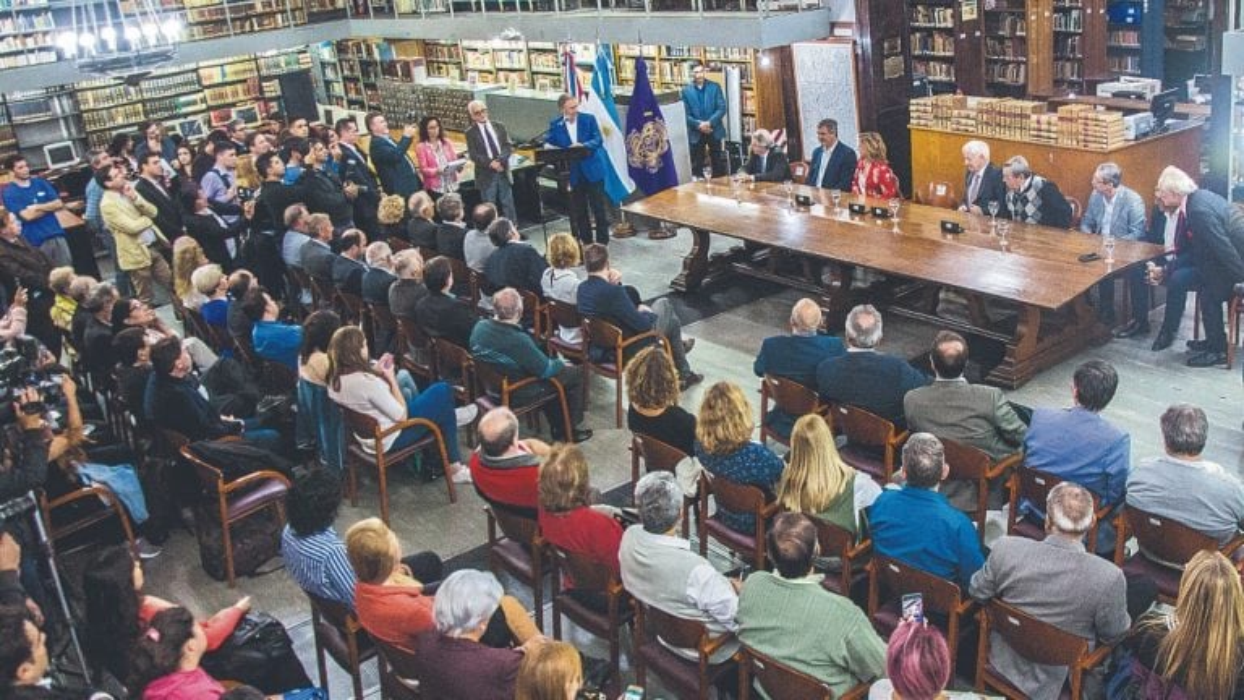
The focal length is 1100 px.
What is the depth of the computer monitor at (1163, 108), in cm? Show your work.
Endpoints: (1168, 89), (1156, 132)
Actual size ≈ 37.1 cm
Apparent size = √((1168 - 1156)² + (132 - 89)²) = 45 px
Depth = focal length × actual size / apparent size = 1100 × 37.1 / 45 = 906.9 cm
